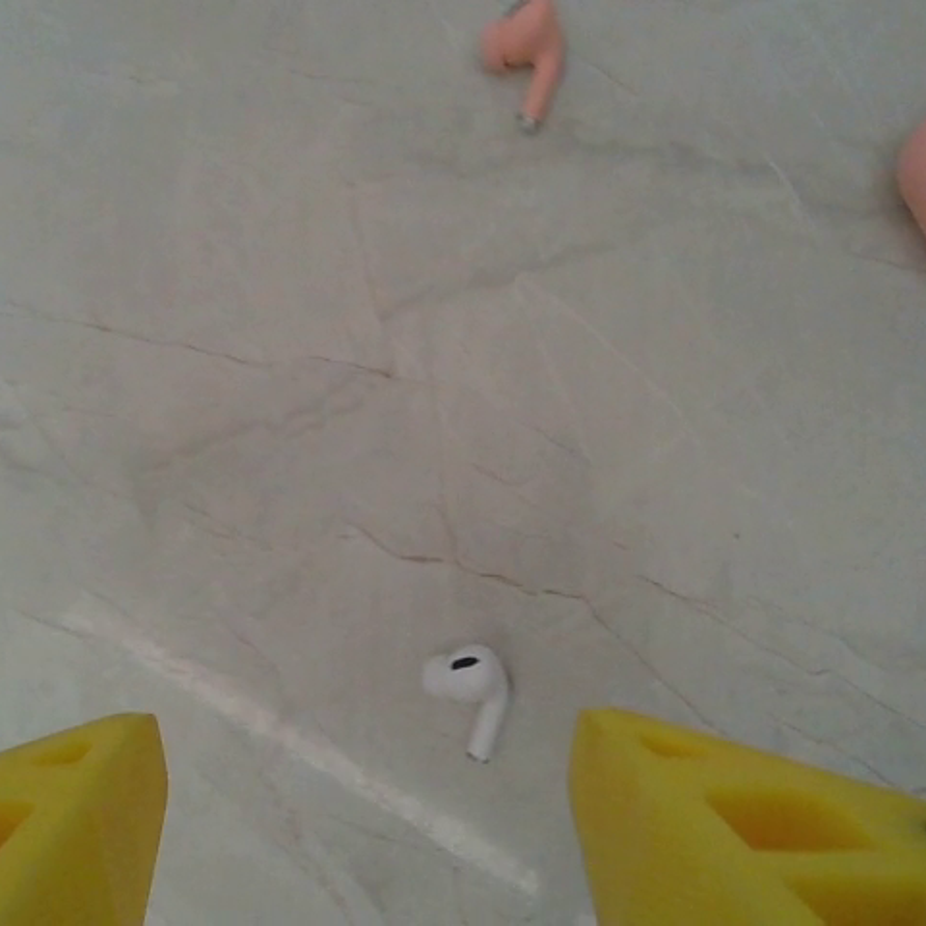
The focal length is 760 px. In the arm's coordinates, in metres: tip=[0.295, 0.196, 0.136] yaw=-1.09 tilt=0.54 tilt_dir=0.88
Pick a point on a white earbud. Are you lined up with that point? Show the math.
White earbud: at (469, 676)
Spot straight below the gripper: (465, 605)
Error right in the picture ≈ 0.001 m
Error up in the picture ≈ -0.020 m
Picture right, in the arm's axes = (cos(yaw), sin(yaw)) = (cos(-1.09), sin(-1.09)) = (0.462, -0.887)
Picture up, in the arm's axes = (-sin(yaw), cos(yaw)) = (0.887, 0.462)
Move = error right × picture right + error up × picture up = 0.001 × (0.462, -0.887) + (-0.020) × (0.887, 0.462) = (-0.017, -0.010) m
New position = tip + move = (0.295, 0.196) + (-0.017, -0.010) = (0.278, 0.186) m
Distance to move = √((-0.017)² + (-0.010)²) = 0.01972 m
Lined up (within 0.02 m)? 0.01972 < 0.02, so yes
